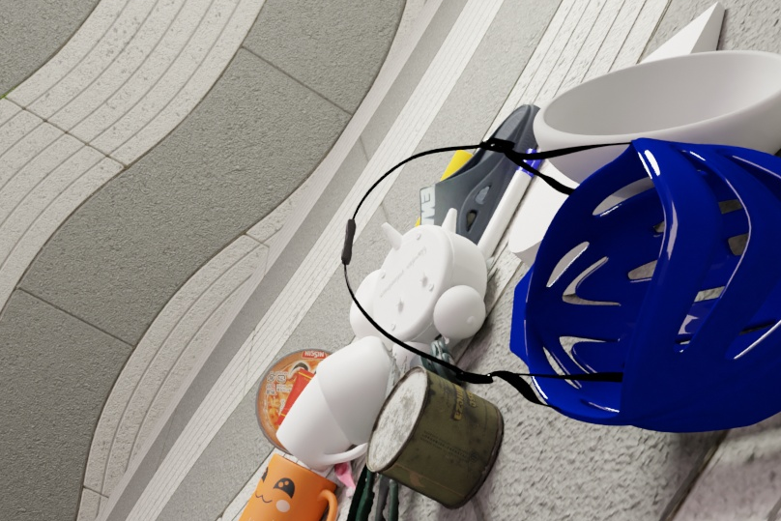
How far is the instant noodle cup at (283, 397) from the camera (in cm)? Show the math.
Edges: (320, 348), (274, 447)
Real size across the view: about 13.1 cm
Size in the image = sqrt((320 - 274)^2 + (447 - 348)^2) = 109 px
Focal length: about 890 px
Distance from the camera = focal length * real size / size in the image = 890 * 13.1 / 109 = 107.0 cm
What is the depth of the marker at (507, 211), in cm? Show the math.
Edges: (523, 170), (482, 254)
Real size across the view: about 10.0 cm
Size in the image = sqrt((523 - 482)^2 + (254 - 170)^2) = 93 px
Distance from the camera = focal length * real size / size in the image = 890 * 10.0 / 93 = 95.7 cm
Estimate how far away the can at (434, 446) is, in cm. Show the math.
Edges: (380, 411), (493, 465)
Real size across the view: about 10.1 cm
Size in the image = sqrt((493 - 380)^2 + (465 - 411)^2) = 125 px
Distance from the camera = focal length * real size / size in the image = 890 * 10.1 / 125 = 71.9 cm
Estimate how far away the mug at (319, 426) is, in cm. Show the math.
Edges: (308, 383), (361, 455)
Real size across the view: about 9.7 cm
Size in the image = sqrt((361 - 308)^2 + (455 - 383)^2) = 89 px
Distance from the camera = focal length * real size / size in the image = 890 * 9.7 / 89 = 97.0 cm
